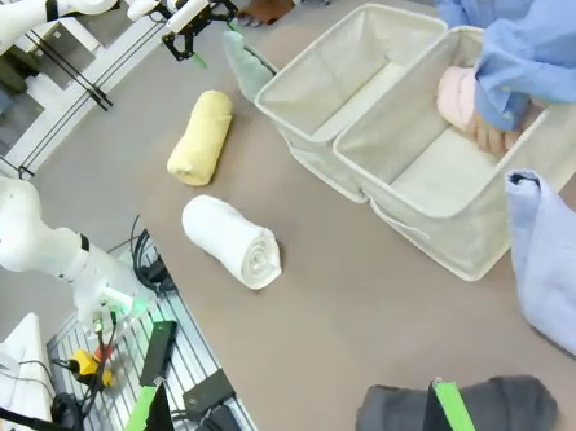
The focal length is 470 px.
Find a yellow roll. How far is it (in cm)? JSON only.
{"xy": [193, 158], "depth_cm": 88.9}
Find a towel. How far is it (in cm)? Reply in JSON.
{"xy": [574, 295], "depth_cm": 39.9}
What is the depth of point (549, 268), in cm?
40.2
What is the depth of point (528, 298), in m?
0.44
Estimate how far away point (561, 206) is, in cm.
36.9
